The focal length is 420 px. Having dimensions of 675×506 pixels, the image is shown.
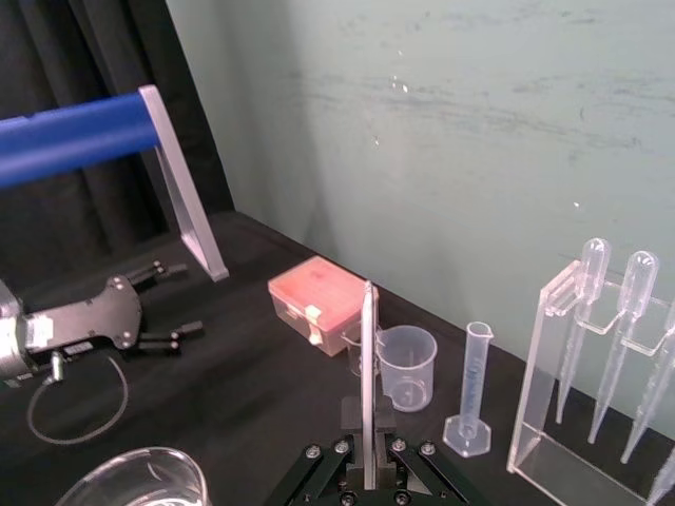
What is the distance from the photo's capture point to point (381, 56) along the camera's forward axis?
29.43 inches

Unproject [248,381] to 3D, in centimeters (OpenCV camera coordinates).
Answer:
(-10.5, 13.7, 46.6)

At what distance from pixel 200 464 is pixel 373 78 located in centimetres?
69.4

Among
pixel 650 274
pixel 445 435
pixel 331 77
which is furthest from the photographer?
pixel 331 77

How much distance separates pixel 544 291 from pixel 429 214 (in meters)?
0.597

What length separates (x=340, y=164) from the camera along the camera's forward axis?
3.245 feet

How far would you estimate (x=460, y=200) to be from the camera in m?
0.757

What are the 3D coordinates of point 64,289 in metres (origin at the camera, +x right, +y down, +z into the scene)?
(-0.457, 0.049, 0.680)

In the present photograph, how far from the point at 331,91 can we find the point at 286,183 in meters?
0.390

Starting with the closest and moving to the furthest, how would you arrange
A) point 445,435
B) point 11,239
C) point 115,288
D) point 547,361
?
point 547,361 → point 445,435 → point 115,288 → point 11,239

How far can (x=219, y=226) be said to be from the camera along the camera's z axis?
2.672ft

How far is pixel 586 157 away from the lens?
0.557m

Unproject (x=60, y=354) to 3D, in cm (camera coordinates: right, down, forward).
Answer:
(-25.8, 8.7, 37.8)

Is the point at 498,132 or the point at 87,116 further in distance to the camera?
the point at 498,132

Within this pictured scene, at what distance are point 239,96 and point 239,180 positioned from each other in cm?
33.7

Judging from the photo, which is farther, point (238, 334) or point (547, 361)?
point (238, 334)

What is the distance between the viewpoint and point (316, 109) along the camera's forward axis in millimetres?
963

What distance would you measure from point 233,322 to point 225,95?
3.130 feet

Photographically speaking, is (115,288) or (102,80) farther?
(102,80)

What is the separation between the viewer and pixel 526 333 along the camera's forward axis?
776mm

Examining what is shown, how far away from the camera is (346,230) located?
1.099 metres

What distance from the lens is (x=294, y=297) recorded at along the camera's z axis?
50.2cm

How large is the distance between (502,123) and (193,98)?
25.26 inches
